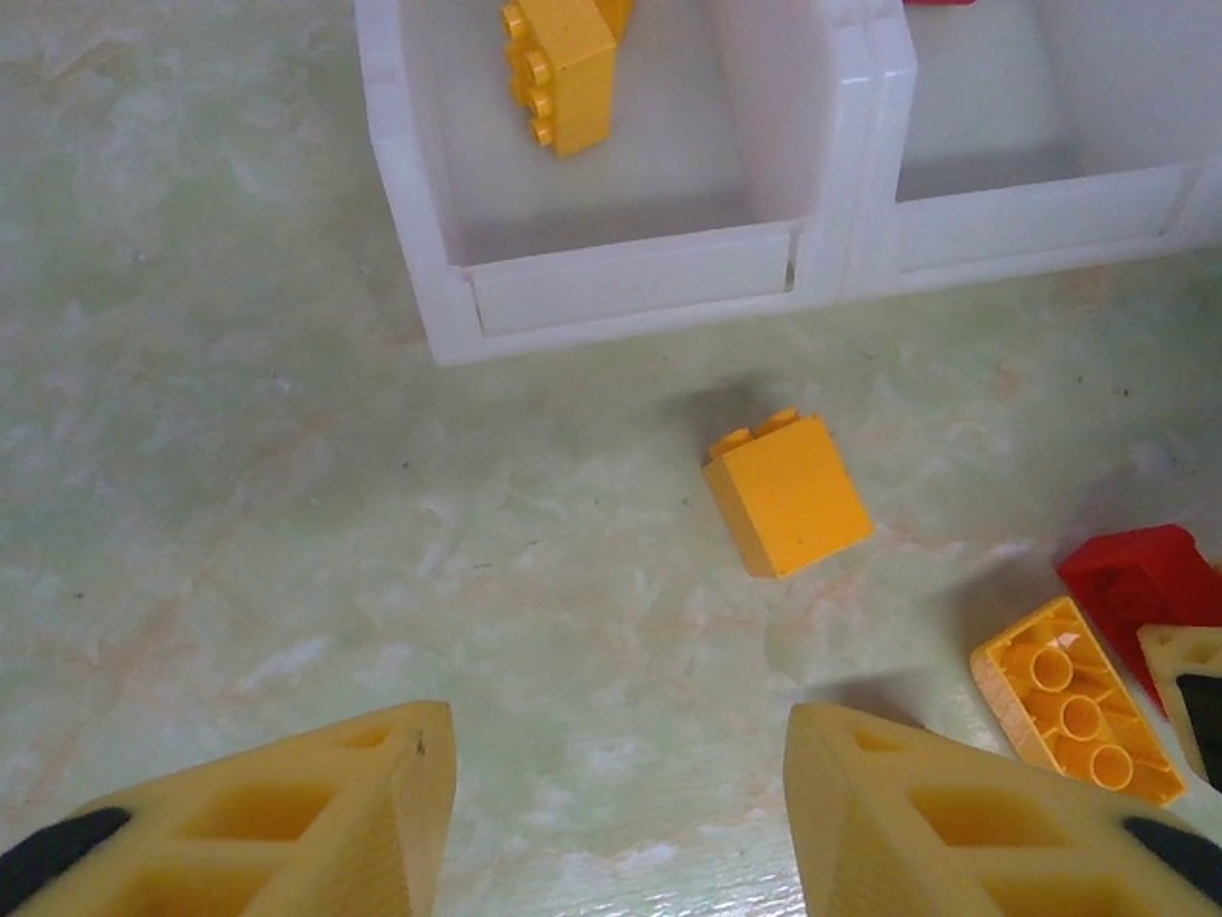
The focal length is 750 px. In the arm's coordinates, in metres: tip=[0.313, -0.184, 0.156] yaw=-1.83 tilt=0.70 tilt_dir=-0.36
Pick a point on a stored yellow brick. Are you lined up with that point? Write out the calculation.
Stored yellow brick: at (560, 67)
Going straight down, the gripper lands at: (585, 638)
Error right in the picture ~ -0.011 m
Error up in the picture ~ 0.158 m
Picture right, in the arm's axes = (cos(yaw), sin(yaw)) = (cos(-1.83), sin(-1.83)) = (-0.256, -0.967)
Picture up, in the arm's axes = (-sin(yaw), cos(yaw)) = (0.967, -0.256)
Move = error right * picture right + error up * picture up = -0.011 * (-0.256, -0.967) + 0.158 * (0.967, -0.256) = (0.156, -0.030) m
New position = tip + move = (0.313, -0.184) + (0.156, -0.030) = (0.469, -0.214) m
Length of the move = sqrt(0.156**2 + (-0.030)**2) = 0.159 m
Lined up (within 0.02 m)? 0.159 >= 0.02, so no
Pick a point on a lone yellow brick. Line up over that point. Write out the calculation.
Lone yellow brick: at (787, 493)
Going straight down, the gripper lands at: (585, 638)
Error right in the picture ~ 0.055 m
Error up in the picture ~ 0.042 m
Picture right, in the arm's axes = (cos(yaw), sin(yaw)) = (cos(-1.83), sin(-1.83)) = (-0.256, -0.967)
Picture up, in the arm's axes = (-sin(yaw), cos(yaw)) = (0.967, -0.256)
Move = error right * picture right + error up * picture up = 0.055 * (-0.256, -0.967) + 0.042 * (0.967, -0.256) = (0.027, -0.064) m
New position = tip + move = (0.313, -0.184) + (0.027, -0.064) = (0.340, -0.248) m
Length of the move = sqrt(0.027**2 + (-0.064)**2) = 0.069 m
Lined up to begin with (within 0.02 m)? 0.069 >= 0.02, so no
